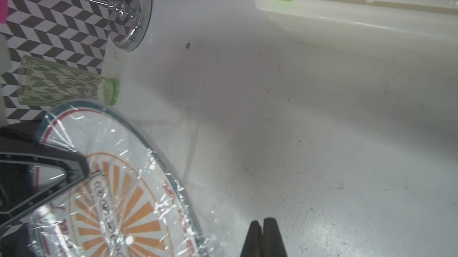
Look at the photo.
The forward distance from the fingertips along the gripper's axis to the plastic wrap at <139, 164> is 4.0 cm.
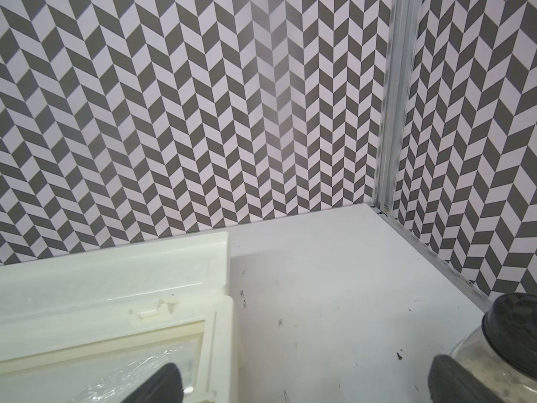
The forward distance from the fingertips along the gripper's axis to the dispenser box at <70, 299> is 15.1 cm.
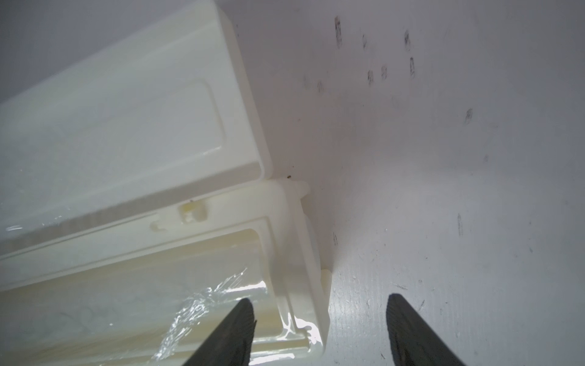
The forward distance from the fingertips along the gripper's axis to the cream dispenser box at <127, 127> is 9.0 cm.
